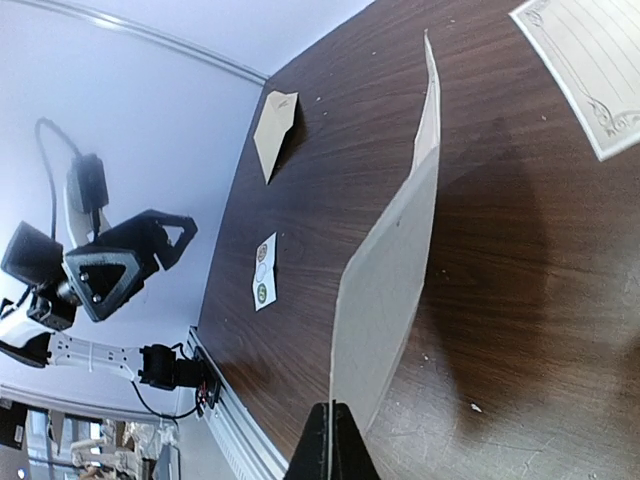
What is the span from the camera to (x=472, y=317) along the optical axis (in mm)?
232

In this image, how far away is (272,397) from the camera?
0.433m

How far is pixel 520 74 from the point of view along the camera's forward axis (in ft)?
0.771

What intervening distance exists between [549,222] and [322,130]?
0.375 m

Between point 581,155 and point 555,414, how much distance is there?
6.80 inches

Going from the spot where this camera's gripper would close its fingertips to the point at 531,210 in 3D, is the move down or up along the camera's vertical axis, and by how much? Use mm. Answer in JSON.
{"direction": "up", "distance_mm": 74}

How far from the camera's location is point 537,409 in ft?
0.555

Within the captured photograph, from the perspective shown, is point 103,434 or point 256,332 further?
point 103,434

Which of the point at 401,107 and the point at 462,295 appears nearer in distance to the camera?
the point at 462,295

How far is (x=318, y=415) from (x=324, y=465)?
2.0 cm

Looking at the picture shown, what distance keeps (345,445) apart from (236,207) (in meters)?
0.724

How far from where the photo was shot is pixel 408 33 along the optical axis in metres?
0.381

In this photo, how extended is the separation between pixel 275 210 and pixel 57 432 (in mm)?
1927

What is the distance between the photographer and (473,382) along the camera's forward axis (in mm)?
215

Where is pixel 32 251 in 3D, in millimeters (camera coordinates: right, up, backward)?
(-302, -14, -261)

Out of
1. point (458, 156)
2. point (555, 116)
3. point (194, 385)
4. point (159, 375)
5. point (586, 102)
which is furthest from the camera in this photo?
point (194, 385)

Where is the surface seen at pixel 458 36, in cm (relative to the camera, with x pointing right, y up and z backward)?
(14.5, 21.8, -30.4)

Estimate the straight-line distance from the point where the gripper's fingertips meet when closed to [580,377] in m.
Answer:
0.168

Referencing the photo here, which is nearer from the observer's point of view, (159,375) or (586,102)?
(586,102)

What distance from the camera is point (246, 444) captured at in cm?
45.9

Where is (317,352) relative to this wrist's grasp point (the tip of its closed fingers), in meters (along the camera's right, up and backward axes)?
(-0.010, -0.077, -0.283)

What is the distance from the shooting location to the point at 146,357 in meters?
0.583

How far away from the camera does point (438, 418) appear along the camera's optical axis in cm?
22.8

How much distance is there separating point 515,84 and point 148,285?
0.857m

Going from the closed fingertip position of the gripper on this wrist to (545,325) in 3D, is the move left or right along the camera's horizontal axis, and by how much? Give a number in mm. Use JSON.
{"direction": "right", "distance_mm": 142}

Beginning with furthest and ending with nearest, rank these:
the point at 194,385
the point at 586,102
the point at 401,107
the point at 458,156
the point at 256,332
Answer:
the point at 194,385 → the point at 256,332 → the point at 401,107 → the point at 458,156 → the point at 586,102

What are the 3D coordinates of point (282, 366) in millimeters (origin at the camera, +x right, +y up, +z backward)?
(-56, -172, -431)
